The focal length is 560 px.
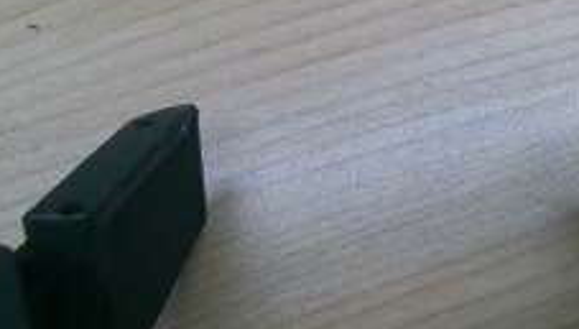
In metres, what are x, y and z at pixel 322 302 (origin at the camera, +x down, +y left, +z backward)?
(0.025, -0.006, -0.103)

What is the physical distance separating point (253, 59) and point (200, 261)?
4.5 centimetres

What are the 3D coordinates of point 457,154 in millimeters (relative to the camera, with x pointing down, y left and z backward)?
(-2, -35, -111)

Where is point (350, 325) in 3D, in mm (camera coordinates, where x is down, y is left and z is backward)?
(28, -11, -101)

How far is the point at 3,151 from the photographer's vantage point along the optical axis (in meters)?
0.120

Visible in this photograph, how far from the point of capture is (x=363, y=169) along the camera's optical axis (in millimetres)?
112

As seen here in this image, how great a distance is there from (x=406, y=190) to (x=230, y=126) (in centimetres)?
3.9

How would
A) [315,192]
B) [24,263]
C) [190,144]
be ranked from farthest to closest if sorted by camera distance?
[315,192] → [190,144] → [24,263]

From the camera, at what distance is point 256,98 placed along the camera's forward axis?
0.393 ft

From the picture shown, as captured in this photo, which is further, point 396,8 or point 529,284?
point 396,8

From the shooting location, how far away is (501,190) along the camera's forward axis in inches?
4.22

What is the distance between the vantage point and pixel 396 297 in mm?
102

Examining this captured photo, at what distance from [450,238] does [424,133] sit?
0.022 meters

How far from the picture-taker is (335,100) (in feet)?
0.387

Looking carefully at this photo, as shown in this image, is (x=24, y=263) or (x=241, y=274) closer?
(x=24, y=263)

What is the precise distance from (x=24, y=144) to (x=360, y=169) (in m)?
0.069

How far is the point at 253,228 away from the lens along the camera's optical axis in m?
0.109

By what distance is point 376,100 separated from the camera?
117mm

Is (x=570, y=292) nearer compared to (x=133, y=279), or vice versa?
(x=133, y=279)

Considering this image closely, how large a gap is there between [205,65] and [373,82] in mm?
37

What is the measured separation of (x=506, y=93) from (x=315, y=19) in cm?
4.6

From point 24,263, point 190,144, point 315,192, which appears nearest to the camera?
point 24,263

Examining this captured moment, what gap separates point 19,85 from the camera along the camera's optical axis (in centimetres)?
12.6
